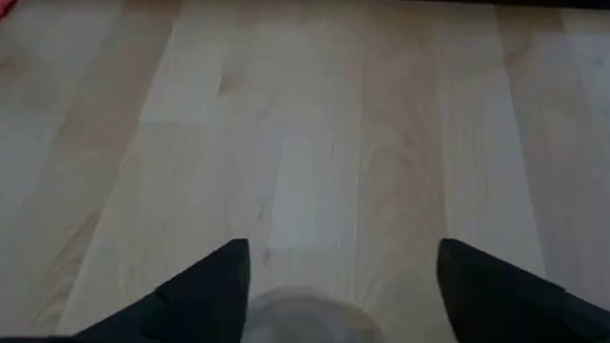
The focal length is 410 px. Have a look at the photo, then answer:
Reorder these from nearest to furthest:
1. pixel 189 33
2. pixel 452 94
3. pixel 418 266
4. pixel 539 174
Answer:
pixel 418 266, pixel 539 174, pixel 452 94, pixel 189 33

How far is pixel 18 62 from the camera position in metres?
0.27

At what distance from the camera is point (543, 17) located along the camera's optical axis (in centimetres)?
28.2

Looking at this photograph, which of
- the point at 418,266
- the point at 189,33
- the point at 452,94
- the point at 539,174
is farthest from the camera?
the point at 189,33

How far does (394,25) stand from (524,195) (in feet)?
0.47

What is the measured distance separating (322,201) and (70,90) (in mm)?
174

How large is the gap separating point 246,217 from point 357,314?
2.81 inches

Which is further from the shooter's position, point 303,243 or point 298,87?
point 298,87

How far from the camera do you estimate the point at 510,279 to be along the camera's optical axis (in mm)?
80

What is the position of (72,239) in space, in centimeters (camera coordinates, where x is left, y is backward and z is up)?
(11.5, -20.2, -3.4)

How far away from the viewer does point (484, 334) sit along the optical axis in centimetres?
8.2

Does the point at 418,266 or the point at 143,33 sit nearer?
the point at 418,266

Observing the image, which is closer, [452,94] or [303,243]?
[303,243]

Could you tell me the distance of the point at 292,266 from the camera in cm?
19.2

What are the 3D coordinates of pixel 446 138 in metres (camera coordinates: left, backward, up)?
(-0.078, -0.230, 0.018)

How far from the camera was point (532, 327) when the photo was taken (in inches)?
2.68

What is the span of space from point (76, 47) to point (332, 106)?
0.18 m

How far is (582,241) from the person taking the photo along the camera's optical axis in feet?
0.64

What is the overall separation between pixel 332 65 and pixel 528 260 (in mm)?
157

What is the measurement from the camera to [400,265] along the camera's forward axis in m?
0.19

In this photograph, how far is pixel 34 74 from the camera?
265mm

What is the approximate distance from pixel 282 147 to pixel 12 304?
5.89 inches

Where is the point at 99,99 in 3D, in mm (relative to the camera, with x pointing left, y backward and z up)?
(126, -253, 44)
